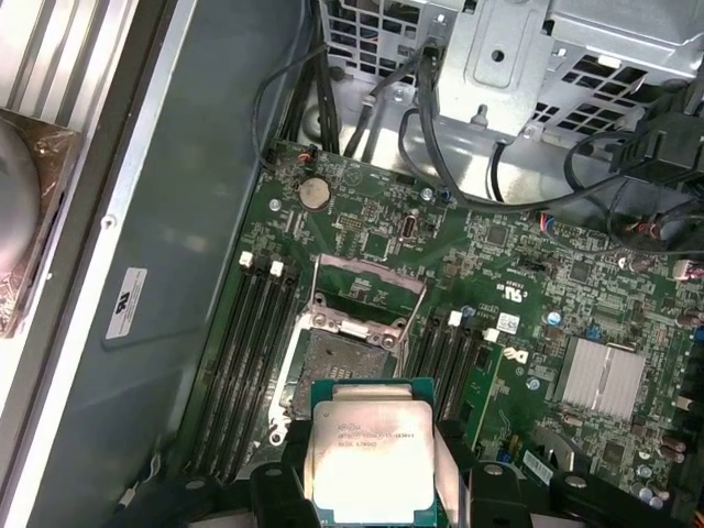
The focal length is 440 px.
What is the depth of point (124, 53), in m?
0.14
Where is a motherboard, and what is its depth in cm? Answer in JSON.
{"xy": [541, 338], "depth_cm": 28.2}
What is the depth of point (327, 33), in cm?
26.6
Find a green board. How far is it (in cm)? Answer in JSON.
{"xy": [492, 264], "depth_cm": 28.5}
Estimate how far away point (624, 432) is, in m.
0.28
